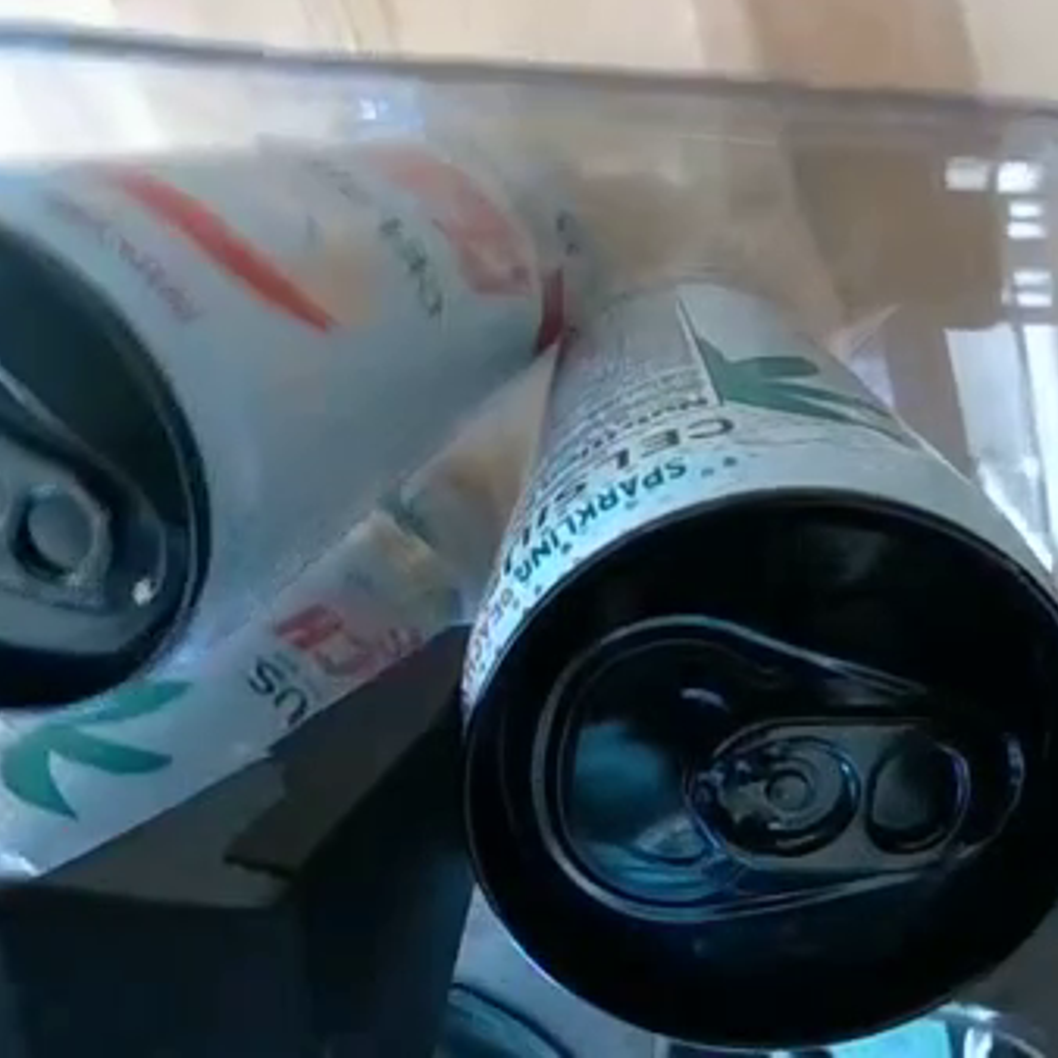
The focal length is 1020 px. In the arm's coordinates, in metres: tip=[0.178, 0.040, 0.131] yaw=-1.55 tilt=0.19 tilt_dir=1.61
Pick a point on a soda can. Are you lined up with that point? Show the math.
Soda can: at (777, 683)
Going straight down, the gripper lands at: (776, 678)
Error right in the image ≈ 0.002 m
Error up in the image ≈ 0.015 m
Image right, in the arm's axes = (cos(yaw), sin(yaw)) = (cos(-1.55), sin(-1.55)) = (0.021, -1.000)
Image up, in the arm's axes = (-sin(yaw), cos(yaw)) = (1.000, 0.021)
Move = error right · image right + error up · image up = 0.002 · (0.021, -1.000) + 0.015 · (1.000, 0.021) = (0.015, -0.002) m
Goal = tip + move = (0.178, 0.040) + (0.015, -0.002) = (0.193, 0.038) m
Length of the move = √(0.015² + (-0.002)²) = 0.015 m
Lined up (within 0.02 m)? 0.015 < 0.02, so yes
